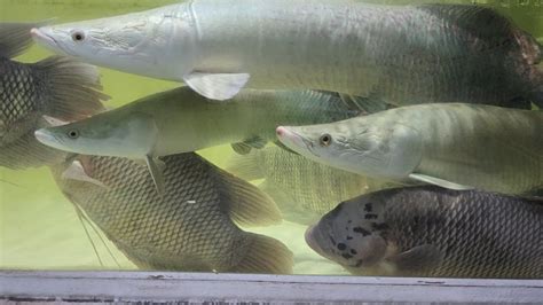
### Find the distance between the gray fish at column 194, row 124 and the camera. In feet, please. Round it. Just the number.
6

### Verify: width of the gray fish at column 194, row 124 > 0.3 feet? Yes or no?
yes

